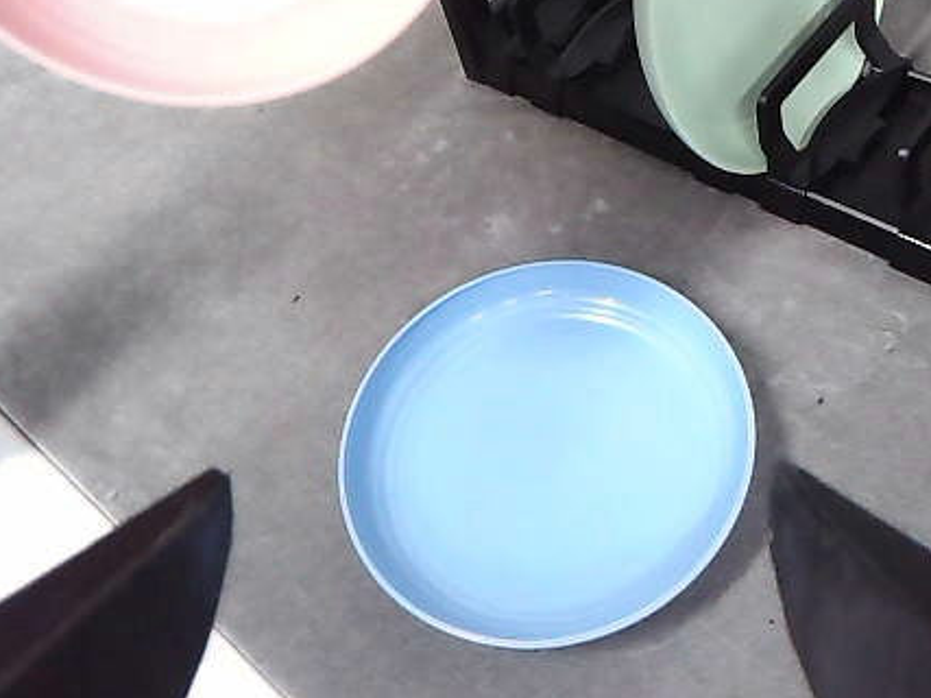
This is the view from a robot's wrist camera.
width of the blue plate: 19.6 centimetres
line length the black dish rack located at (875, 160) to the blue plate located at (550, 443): 23.0 centimetres
